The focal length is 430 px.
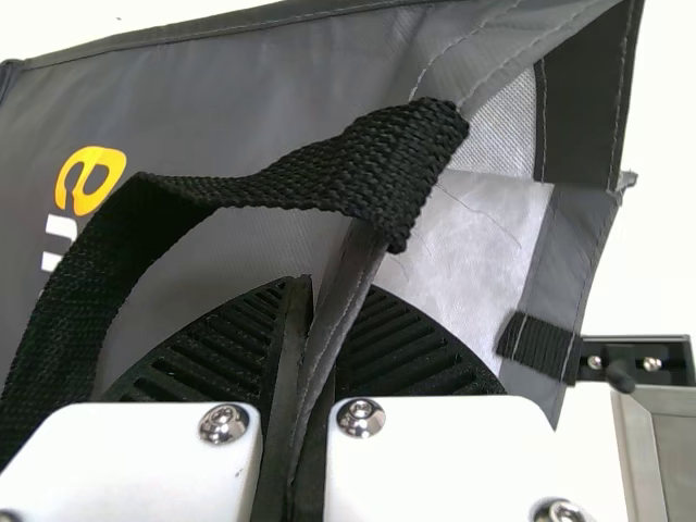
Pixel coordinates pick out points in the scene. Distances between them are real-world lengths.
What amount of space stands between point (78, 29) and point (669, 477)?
0.854 metres

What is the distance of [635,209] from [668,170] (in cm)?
5.1

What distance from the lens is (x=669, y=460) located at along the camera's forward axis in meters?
0.492

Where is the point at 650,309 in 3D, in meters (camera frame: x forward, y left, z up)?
(0.477, -0.341, -0.055)

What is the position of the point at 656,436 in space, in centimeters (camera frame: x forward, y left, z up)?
(49.8, -36.2, -20.8)

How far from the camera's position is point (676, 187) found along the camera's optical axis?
460mm

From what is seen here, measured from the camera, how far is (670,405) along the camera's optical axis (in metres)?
0.476

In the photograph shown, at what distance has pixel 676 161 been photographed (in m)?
0.461

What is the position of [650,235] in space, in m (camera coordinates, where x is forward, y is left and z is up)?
(0.475, -0.339, 0.028)

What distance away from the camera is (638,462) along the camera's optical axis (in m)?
0.520

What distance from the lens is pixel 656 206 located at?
0.471m

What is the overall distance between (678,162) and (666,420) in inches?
11.50

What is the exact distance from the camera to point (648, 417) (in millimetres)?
503

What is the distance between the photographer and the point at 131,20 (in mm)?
521

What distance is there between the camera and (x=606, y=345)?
0.381 meters
